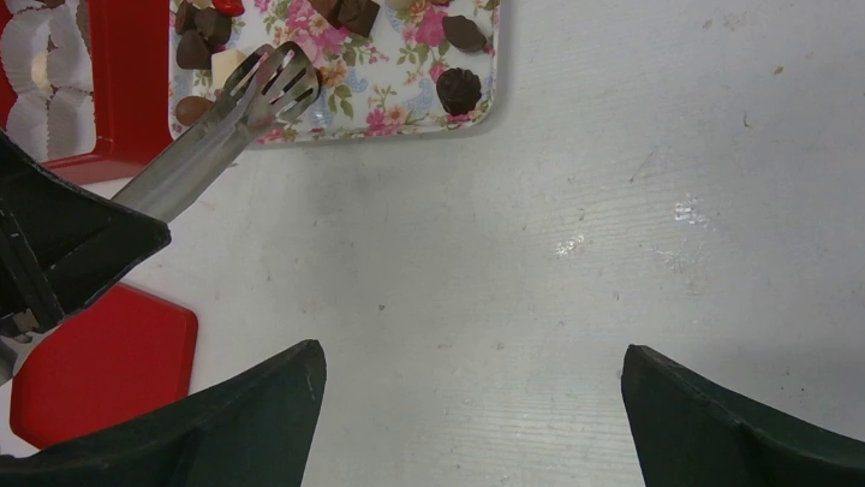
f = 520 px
The remaining forward travel before the fingers are even with the chocolate located at (459, 89) is 0.23 metres.
The approach-axis offset between the TCP and the red box located at (137, 75) is 0.32 metres.
The approach depth from the fingertips to the flowered tray located at (382, 69) is about 0.27 metres.
To line up with the flowered tray located at (382, 69), the gripper must shift left.
